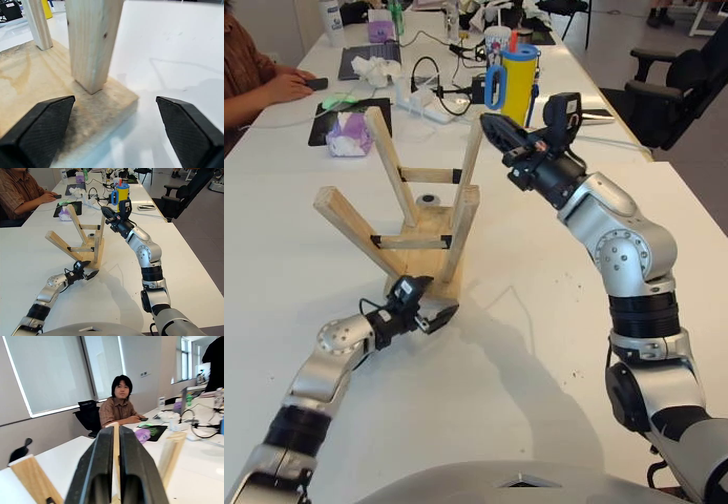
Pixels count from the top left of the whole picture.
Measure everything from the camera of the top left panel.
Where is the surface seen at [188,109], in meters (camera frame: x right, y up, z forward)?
(0.044, -0.011, 0.063)

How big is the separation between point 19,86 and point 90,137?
0.366 ft

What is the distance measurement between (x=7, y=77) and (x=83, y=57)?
0.386 ft

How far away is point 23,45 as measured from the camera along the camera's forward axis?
0.648ft

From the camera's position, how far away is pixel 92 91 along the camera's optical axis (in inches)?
4.21

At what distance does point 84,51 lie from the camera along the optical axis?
0.095 m

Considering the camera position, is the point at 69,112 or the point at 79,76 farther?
the point at 79,76

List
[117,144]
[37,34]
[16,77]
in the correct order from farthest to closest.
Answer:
[37,34]
[16,77]
[117,144]

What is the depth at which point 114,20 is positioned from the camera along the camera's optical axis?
0.078 metres

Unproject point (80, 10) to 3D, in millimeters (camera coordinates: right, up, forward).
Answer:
(-25, 60, 78)

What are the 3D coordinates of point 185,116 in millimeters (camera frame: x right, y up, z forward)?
(41, -14, 61)

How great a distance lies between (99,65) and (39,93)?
0.245 ft

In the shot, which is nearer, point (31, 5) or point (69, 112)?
point (69, 112)

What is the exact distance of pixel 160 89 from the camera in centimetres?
14.1

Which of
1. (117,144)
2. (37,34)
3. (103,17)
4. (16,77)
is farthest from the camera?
(37,34)

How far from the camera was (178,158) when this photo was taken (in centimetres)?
6.8

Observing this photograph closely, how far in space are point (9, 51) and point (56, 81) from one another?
0.142 m

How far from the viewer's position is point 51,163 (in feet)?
0.212

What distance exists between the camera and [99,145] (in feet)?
0.315

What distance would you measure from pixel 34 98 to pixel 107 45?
0.305ft

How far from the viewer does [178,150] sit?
6.8 centimetres

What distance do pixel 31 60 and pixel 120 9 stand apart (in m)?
0.160

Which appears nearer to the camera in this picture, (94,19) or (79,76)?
(94,19)
